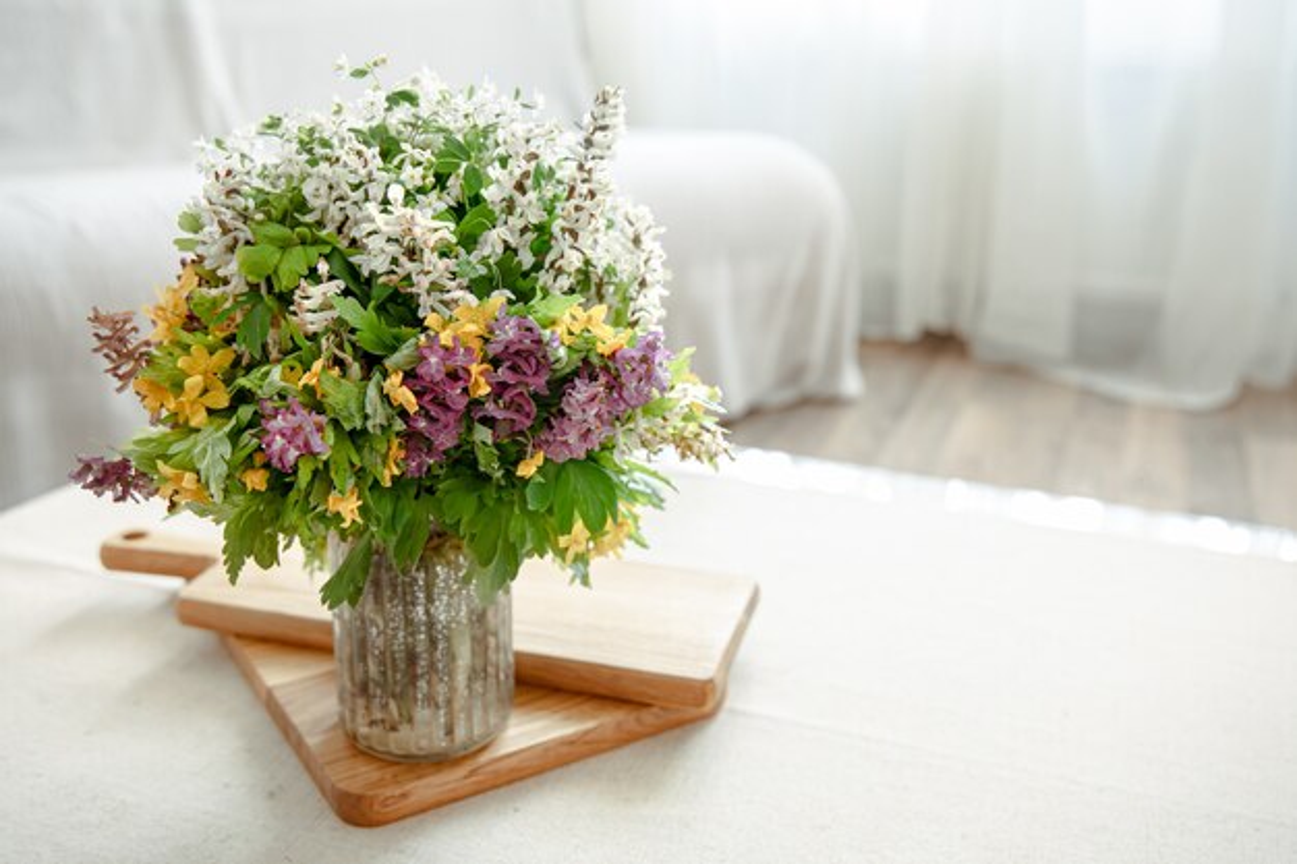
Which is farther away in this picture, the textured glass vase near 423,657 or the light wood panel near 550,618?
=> the light wood panel
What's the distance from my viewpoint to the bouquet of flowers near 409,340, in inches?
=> approximately 33.2 in
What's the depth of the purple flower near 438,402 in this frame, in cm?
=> approximately 83.8 cm
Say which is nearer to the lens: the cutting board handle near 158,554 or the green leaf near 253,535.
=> the green leaf
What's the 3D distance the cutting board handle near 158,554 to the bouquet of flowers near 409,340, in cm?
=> approximately 37.4 cm
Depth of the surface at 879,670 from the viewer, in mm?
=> approximately 1068 mm
